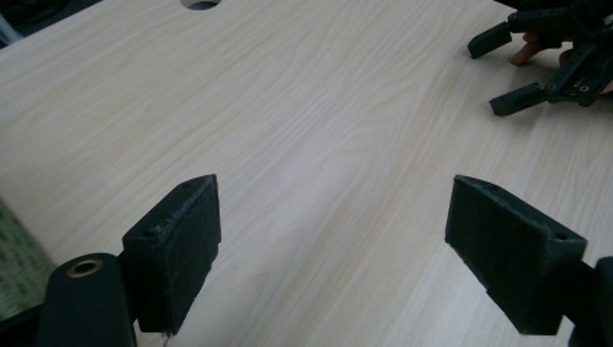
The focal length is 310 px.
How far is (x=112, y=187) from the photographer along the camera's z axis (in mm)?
248

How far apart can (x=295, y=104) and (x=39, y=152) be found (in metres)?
0.224

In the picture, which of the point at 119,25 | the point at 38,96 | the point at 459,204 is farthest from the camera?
the point at 119,25

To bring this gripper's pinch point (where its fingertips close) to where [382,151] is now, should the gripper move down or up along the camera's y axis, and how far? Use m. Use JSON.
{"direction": "up", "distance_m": 0.026}

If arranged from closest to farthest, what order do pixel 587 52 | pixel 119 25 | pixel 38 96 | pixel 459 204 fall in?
1. pixel 459 204
2. pixel 587 52
3. pixel 38 96
4. pixel 119 25

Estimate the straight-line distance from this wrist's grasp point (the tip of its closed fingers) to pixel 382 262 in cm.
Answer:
13.7

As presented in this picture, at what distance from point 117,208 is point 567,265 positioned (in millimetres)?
264

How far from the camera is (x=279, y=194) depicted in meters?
0.251

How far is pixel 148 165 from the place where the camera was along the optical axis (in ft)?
0.852

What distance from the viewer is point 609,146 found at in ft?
0.970

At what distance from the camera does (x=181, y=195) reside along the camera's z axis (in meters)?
0.080

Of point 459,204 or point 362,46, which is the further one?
point 362,46

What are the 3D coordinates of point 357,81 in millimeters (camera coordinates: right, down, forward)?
(54, -94, 322)

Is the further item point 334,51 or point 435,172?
point 334,51

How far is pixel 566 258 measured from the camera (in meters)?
0.064

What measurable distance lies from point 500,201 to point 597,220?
26.3 centimetres

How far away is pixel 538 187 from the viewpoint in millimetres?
268

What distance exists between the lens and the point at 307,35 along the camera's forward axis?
0.358 metres

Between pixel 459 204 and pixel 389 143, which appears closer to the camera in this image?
pixel 459 204

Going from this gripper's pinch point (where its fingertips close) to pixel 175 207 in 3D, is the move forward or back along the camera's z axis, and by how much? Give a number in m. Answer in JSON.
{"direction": "back", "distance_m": 0.038}

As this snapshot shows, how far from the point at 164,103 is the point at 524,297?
306 millimetres

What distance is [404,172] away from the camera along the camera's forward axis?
0.269 m

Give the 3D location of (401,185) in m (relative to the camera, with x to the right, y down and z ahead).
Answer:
(0.081, 0.011, 0.262)

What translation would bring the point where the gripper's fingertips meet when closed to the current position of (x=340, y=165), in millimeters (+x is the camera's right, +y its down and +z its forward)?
(20, -13, 156)

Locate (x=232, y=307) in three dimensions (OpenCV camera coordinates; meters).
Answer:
(-0.048, 0.089, 0.207)

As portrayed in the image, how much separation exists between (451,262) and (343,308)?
3.49 inches

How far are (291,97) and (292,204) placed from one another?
0.115 m
